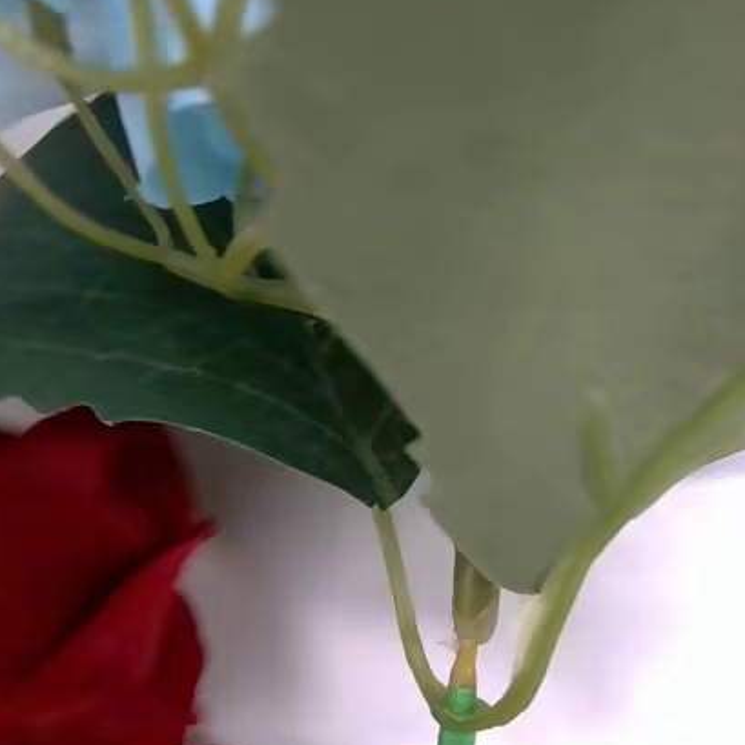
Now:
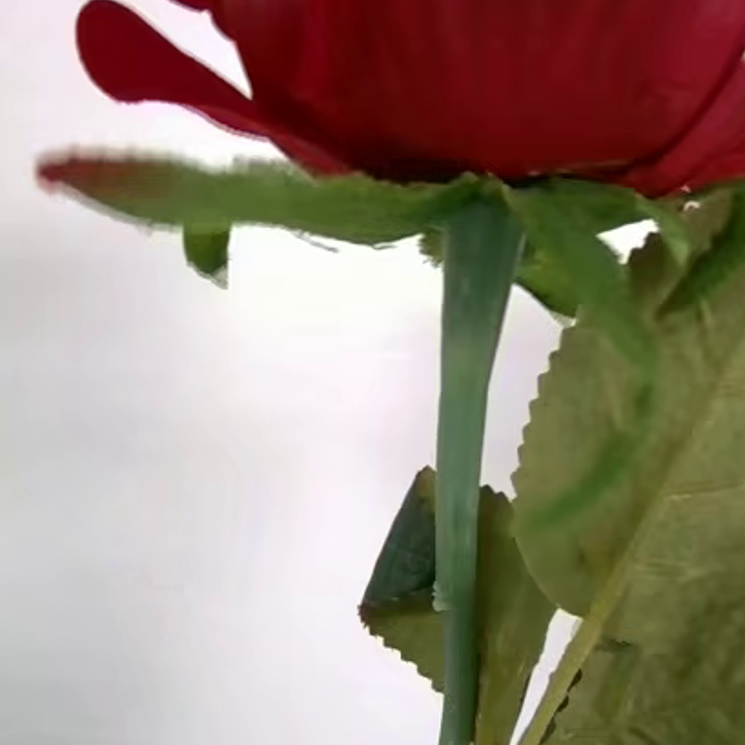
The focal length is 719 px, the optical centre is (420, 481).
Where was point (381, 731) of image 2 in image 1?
out of view
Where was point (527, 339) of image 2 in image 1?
out of view
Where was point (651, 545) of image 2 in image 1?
moved
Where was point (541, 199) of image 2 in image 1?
out of view
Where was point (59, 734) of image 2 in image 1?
out of view
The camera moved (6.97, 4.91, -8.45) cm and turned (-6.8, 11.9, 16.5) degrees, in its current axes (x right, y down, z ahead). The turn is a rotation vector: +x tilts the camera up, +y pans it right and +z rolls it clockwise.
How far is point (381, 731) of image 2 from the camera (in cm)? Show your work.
Match in image 1: out of view, so can't triangulate
Estimated depth: about 23.6 cm
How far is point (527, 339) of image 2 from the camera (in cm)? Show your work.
Match in image 1: out of view, so can't triangulate
Estimated depth: about 22.3 cm
